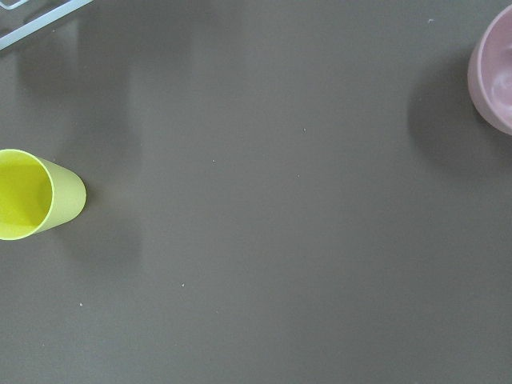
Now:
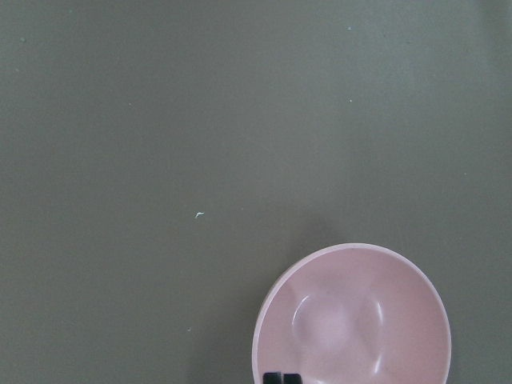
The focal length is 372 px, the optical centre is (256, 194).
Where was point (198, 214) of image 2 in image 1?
[429, 18]
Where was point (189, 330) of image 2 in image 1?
[419, 97]
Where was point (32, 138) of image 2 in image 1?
out of view
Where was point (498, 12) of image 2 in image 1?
out of view
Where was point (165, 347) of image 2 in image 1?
[403, 106]
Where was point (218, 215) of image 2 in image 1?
[443, 20]
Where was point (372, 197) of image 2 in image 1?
out of view
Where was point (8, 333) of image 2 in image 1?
[304, 86]
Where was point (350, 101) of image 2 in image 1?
out of view
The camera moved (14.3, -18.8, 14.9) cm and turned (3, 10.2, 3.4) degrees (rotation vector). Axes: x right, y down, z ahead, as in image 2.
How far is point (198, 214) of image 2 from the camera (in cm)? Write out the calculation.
Same point in image 1: (429, 18)
Lens distortion: small
Corrected for the turn = (429, 18) rotated by (-3, -10.2, -3.4) degrees = (342, 44)
Disparity in y = 44 - 214 = -170 px
Pixels from centre = 44 - 194 = -150 px
Depth = (focal length * move down - pixels from centre * move ahead) / disparity = (372 * (-18.8) - (-150) * 14.9) / (-170) = (-6993.6 - (-2235)) / (-170) = -4758.6 / (-170) = 28.0 cm
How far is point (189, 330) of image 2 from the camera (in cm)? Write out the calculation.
Same point in image 1: (419, 97)
Lens distortion: small
Corrected for the turn = (419, 97) rotated by (-3, -10.2, -3.4) degrees = (339, 116)
Disparity in y = 116 - 330 = -214 px
Pixels from centre = 116 - 194 = -78 px
Depth = (focal length * move down - pixels from centre * move ahead) / disparity = (372 * (-18.8) - (-78) * 14.9) / (-214) = (-6993.6 - (-1162.2)) / (-214) = -5831.4 / (-214) = 27.2 cm
